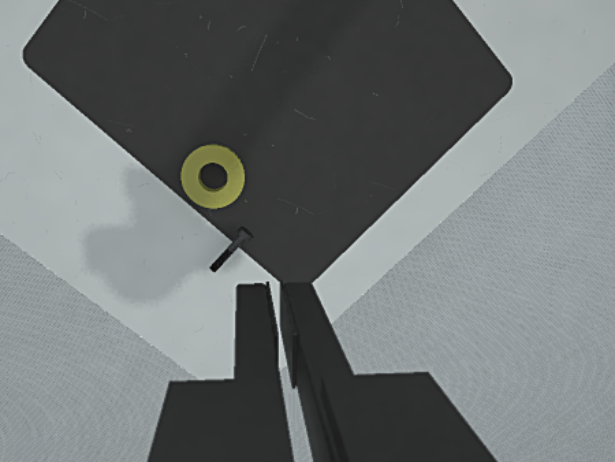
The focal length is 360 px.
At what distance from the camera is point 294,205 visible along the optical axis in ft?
1.397

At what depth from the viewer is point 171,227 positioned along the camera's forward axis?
404 mm

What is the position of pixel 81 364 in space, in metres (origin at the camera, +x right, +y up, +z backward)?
(-0.749, -0.438, -1.096)

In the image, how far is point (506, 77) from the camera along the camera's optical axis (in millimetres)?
432

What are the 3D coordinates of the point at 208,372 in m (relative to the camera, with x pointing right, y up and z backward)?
(-0.136, -0.187, -0.468)

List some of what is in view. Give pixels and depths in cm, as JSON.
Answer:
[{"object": "bolt", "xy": [233, 248], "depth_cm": 41.1}]

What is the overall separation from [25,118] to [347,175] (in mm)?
358

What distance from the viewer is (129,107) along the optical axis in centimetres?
35.8

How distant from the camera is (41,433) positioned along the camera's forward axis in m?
1.140

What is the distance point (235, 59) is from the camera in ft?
1.205

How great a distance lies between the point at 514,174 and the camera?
1196mm

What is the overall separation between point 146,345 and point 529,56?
1179mm

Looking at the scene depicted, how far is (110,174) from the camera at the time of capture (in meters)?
0.373
